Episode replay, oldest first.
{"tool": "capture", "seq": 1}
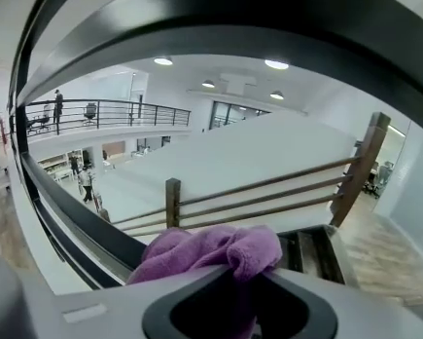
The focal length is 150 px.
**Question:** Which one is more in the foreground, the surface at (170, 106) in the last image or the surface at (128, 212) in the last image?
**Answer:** the surface at (128, 212) in the last image

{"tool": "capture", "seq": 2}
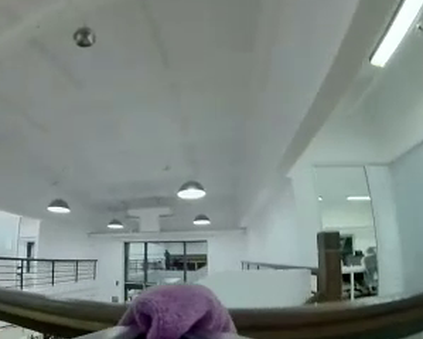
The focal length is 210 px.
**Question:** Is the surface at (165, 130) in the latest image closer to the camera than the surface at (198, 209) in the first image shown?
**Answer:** no

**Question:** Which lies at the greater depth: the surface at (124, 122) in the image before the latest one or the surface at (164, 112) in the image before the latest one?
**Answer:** the surface at (164, 112) in the image before the latest one

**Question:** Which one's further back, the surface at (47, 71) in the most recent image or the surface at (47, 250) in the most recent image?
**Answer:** the surface at (47, 250) in the most recent image

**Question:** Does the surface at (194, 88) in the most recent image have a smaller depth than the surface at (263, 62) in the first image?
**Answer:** yes

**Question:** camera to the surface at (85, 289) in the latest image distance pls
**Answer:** about 5.45 m

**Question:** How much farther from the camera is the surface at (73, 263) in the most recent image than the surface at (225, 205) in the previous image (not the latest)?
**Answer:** 3.77 m

